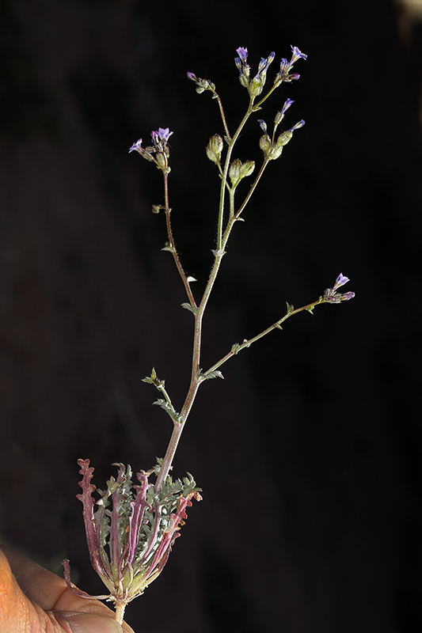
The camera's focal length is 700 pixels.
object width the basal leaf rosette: 1.4 in.
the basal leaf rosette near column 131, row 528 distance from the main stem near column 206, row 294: 2.3 in.
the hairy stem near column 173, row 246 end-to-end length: 1.3 in.
